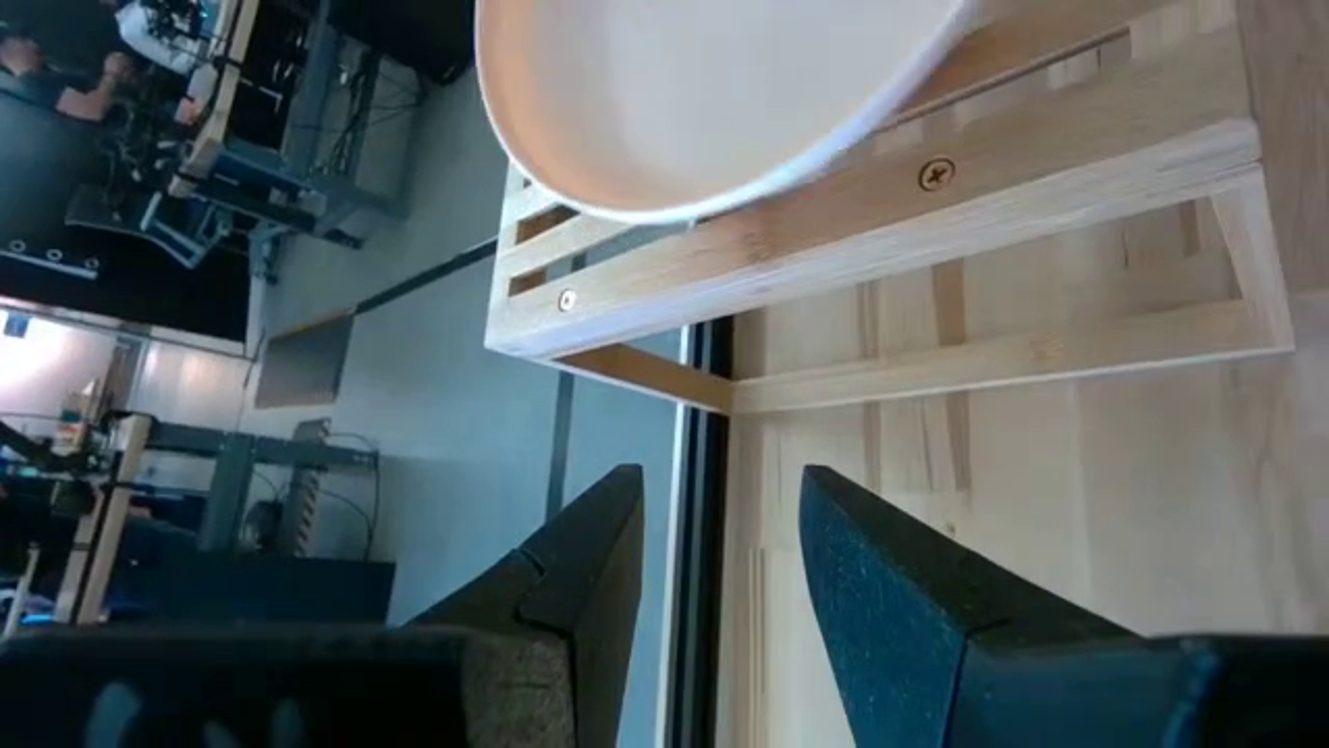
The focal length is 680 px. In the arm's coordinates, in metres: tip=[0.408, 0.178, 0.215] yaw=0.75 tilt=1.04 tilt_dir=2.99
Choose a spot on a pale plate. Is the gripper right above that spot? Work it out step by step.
Pale plate: at (671, 104)
Spot straight below the gripper: (1124, 584)
Offset right in the picture ≈ -0.044 m
Offset up in the picture ≈ 0.135 m
Picture right, in the arm's axes = (cos(yaw), sin(yaw)) = (cos(0.75), sin(0.75)) = (0.732, 0.682)
Picture up, in the arm's axes = (-sin(yaw), cos(yaw)) = (-0.682, 0.732)
Move = offset right · picture right + offset up · picture up = -0.044 · (0.732, 0.682) + 0.135 · (-0.682, 0.732) = (-0.124, 0.069) m
New position = tip + move = (0.408, 0.178) + (-0.124, 0.069) = (0.284, 0.247) m
Distance to move = √((-0.124)² + 0.069²) = 0.142 m
Lined up (within 0.02 m)? 0.142 ≥ 0.02, so no
